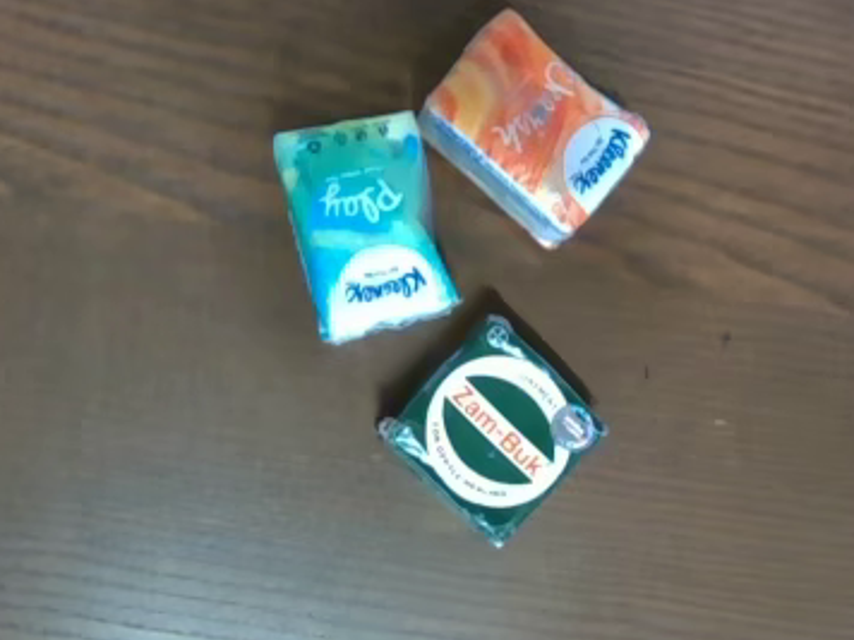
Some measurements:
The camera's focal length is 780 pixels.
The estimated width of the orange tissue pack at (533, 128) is 0.074 m.
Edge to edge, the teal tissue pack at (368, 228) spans 0.048 m.
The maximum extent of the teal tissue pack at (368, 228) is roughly 0.074 m.
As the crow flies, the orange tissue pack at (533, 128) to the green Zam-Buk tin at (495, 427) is 0.111 m.
